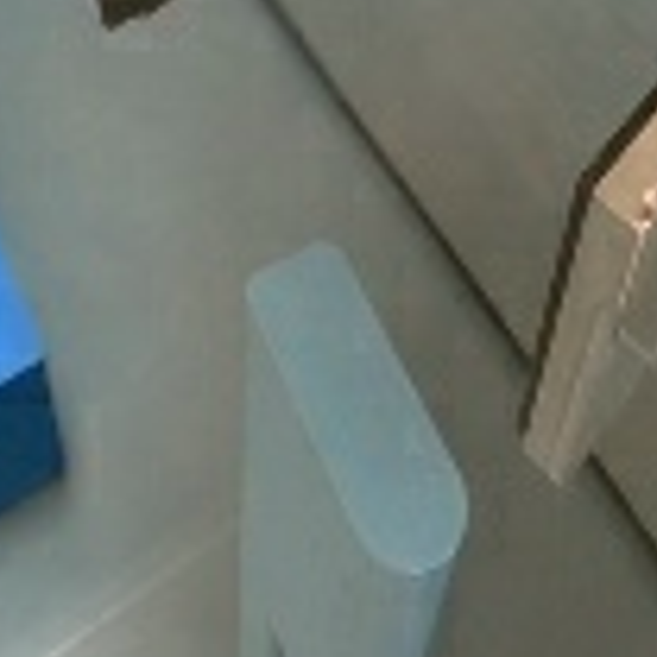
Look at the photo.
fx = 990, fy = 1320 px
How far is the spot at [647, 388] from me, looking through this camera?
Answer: 33.1 cm
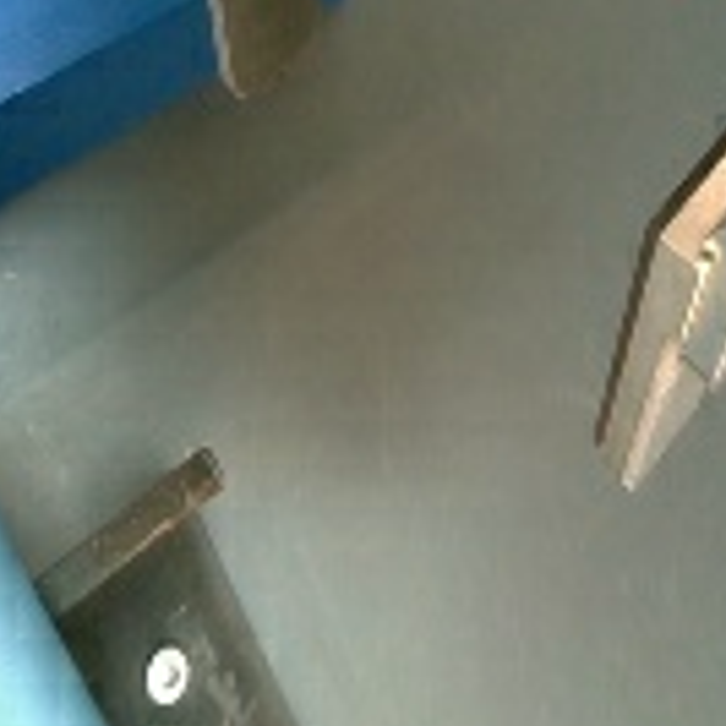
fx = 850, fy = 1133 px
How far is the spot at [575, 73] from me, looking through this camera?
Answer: 27.8 cm
